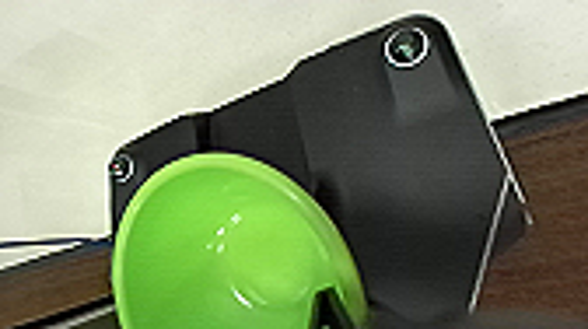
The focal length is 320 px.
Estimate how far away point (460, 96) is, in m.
0.39
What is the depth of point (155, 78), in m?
0.91
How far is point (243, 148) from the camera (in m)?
0.55
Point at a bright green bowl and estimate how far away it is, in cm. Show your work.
Location: (232, 250)
Endpoints: (117, 241), (341, 241)
Size in the image = 341 − 117 = 224 px
Actual size ≈ 11.2 cm
Depth = focal length × actual size / size in the image = 320 × 11.2 / 224 = 16.0 cm
